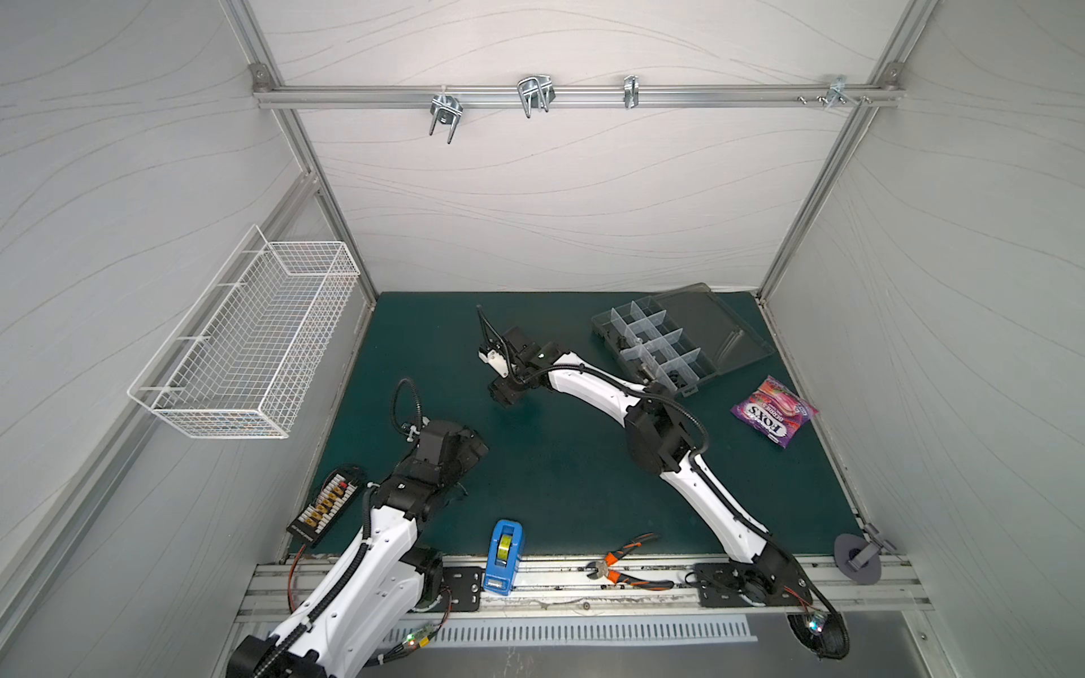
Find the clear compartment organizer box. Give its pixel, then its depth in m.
(685, 332), 1.108 m
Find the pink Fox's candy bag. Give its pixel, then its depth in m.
(776, 412), 0.966 m
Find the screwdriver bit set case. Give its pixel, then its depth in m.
(341, 483), 0.861 m
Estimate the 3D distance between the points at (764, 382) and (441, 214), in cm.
91.7
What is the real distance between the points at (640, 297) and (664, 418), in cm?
57.2
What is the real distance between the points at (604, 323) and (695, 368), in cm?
27.1
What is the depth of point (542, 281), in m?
1.26
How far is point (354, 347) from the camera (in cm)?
118.3
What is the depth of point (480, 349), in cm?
93.4
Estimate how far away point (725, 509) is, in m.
0.66
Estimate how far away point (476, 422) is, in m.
1.05
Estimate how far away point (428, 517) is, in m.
0.59
